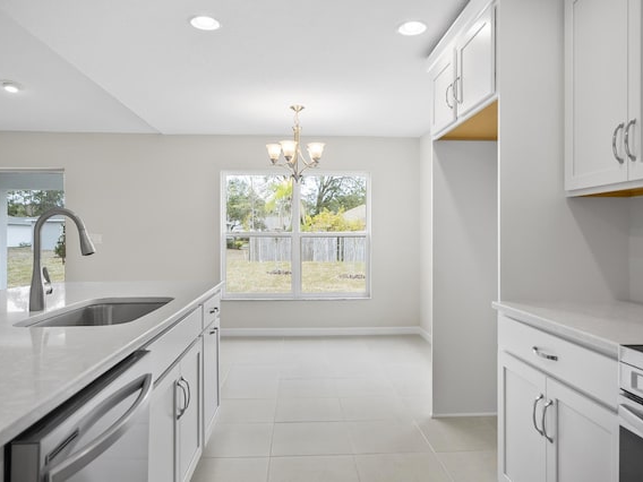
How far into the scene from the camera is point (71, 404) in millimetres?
933

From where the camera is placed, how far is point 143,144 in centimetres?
530

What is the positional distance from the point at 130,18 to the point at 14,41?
1.09 m

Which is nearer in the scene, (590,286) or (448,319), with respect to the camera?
(590,286)

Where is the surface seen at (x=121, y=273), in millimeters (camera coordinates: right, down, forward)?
(-2370, 382, 5299)

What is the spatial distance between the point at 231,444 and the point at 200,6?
2.43m

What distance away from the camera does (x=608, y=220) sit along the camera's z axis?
207cm

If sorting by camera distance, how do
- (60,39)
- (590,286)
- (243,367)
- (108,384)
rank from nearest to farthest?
1. (108,384)
2. (590,286)
3. (60,39)
4. (243,367)

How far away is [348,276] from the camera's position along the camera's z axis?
550cm

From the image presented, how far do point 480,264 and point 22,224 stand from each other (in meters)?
5.24

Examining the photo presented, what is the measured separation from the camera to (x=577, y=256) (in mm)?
2048

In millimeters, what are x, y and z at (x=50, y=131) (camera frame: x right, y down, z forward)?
(-3178, -1281, 5234)

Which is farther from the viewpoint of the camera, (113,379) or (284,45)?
(284,45)

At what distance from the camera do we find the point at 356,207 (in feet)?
18.1

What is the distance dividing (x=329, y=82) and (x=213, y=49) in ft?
3.21

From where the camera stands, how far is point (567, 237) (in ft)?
6.72

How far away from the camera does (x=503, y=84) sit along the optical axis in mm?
2043

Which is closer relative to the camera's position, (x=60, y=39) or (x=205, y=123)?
(x=60, y=39)

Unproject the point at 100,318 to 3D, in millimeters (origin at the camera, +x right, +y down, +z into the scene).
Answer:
(-1050, 368, 2120)

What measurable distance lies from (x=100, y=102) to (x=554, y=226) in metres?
4.03

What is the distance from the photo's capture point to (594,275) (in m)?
2.06

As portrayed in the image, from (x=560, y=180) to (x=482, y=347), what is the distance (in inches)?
52.5

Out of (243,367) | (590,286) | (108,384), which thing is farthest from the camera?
(243,367)
